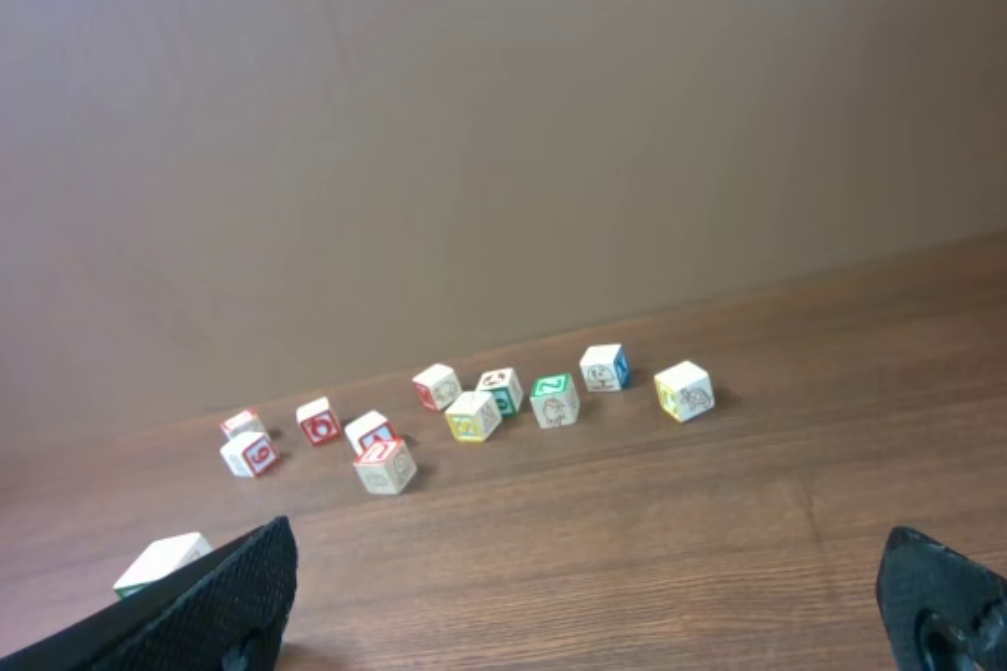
[request] Suppose the image were accidentally flipped horizontally. Would the small pale cube located at (x=681, y=383) then show up to the right or left of the pale wooden cube located at (x=474, y=418)?
(a) left
(b) right
[reply] a
[request] Pulling a string tight with the pale wooden cube located at (x=474, y=418) as the anchor and the small pale cube located at (x=681, y=383) as the far end, which way does it stretch in the image, left or right?
(a) right
(b) left
[reply] a
